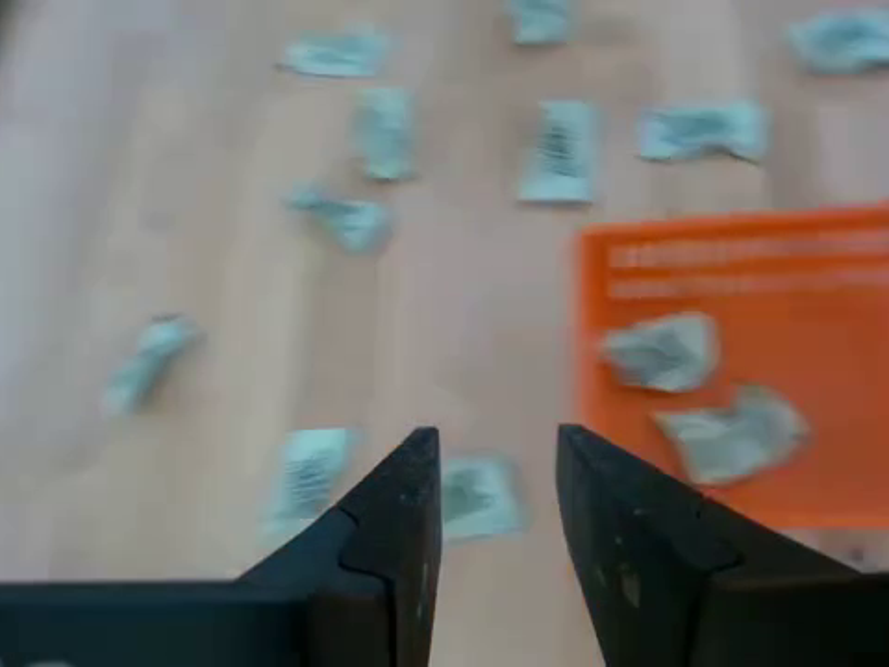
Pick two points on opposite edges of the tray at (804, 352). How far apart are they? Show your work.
Real size: about 12.0 cm
Opposite edges: (800, 212), (800, 527)
Apparent size = 527 - 212 = 315 px
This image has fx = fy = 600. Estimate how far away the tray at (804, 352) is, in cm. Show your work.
Depth = focal length * real size / apparent size = 600 * 12.0 / 315 = 22.9 cm
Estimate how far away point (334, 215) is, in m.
0.32
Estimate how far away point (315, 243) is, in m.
0.33
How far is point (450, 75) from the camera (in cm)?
35.2
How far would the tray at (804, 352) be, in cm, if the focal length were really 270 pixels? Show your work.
Depth = focal length * real size / apparent size = 270 * 12.0 / 315 = 10.3 cm
